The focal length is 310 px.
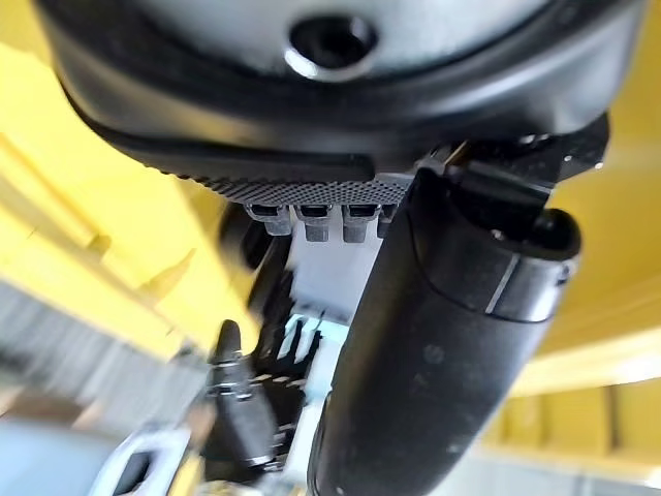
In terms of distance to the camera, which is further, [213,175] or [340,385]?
[340,385]

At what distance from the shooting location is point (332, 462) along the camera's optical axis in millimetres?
94

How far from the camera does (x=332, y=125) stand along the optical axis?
2.12 inches

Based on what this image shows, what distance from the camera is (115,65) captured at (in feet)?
0.158

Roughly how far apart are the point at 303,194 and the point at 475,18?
5.8 centimetres

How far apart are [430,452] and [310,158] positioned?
77mm

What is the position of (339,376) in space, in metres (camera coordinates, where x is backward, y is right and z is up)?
(-0.092, -0.002, -0.034)

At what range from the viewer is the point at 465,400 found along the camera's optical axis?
0.074 metres

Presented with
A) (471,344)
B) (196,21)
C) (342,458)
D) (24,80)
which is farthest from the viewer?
(24,80)

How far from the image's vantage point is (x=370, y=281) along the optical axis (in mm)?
76

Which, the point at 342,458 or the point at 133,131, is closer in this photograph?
the point at 133,131

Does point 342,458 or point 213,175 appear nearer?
point 213,175

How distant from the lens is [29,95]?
0.139 meters

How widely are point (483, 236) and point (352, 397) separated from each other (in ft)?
0.184

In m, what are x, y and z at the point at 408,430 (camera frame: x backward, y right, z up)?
(-0.081, 0.016, -0.044)

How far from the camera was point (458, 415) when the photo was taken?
0.249 feet

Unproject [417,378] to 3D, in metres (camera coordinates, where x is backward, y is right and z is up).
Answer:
(-0.075, 0.017, -0.029)

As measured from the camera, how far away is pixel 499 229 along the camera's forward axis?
0.060 m

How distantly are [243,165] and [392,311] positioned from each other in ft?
0.146

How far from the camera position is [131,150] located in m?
0.064

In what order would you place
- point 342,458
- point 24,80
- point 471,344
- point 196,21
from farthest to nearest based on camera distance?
point 24,80 > point 342,458 > point 471,344 > point 196,21

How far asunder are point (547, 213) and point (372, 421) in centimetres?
6.5

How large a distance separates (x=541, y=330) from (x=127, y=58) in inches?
3.40
